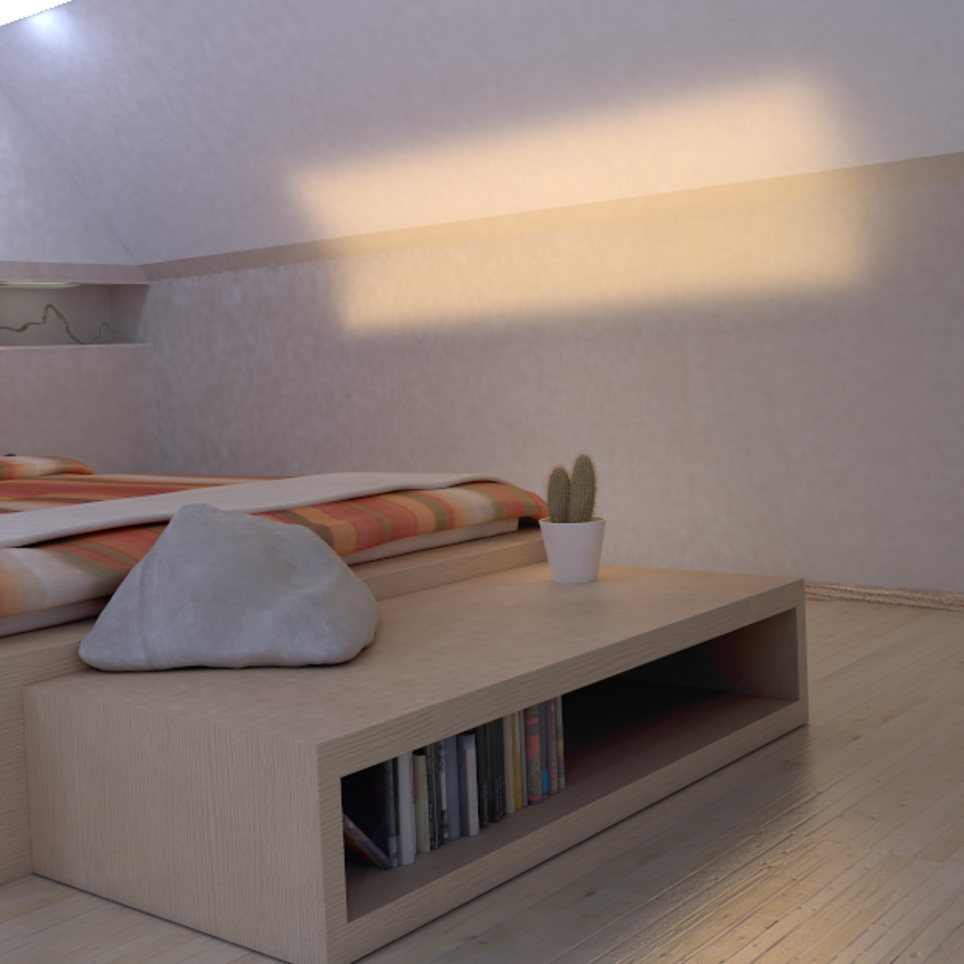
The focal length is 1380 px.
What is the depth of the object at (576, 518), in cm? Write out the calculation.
Endpoints: (560, 466), (583, 583)
Physical size ≈ 25.9 cm
Size in pixels = sqrt((583 - 560)^2 + (583 - 466)^2) = 119 px
Distance = focal length * physical size / size in pixels = 1380 * 25.9 / 119 = 300.4 cm
